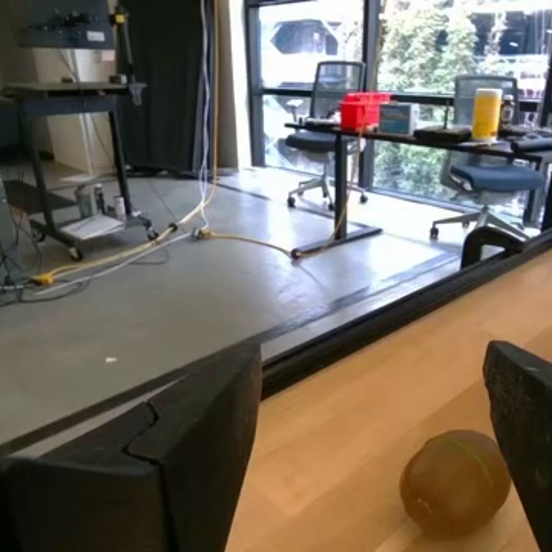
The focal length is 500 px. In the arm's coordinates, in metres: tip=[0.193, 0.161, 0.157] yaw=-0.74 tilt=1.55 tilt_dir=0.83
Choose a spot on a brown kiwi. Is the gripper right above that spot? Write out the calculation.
Brown kiwi: pixel (457, 479)
Going straight down, the gripper lands: below the picture
Offset right in the picture ≈ 0.059 m
Offset up in the picture ≈ 0.108 m
Picture right, in the arm's axes = (cos(yaw), sin(yaw)) = (cos(-0.74), sin(-0.74)) = (0.738, -0.674)
Picture up, in the arm's axes = (-sin(yaw), cos(yaw)) = (0.674, 0.738)
Move = offset right × picture right + offset up × picture up = 0.059 × (0.738, -0.674) + 0.108 × (0.674, 0.738) = (0.116, 0.040) m
Goal = tip + move = (0.193, 0.161) + (0.116, 0.040) = (0.309, 0.201) m
Distance to move = √(0.116² + 0.040²) = 0.123 m
Lined up (within 0.02 m)? 0.123 ≥ 0.02, so no
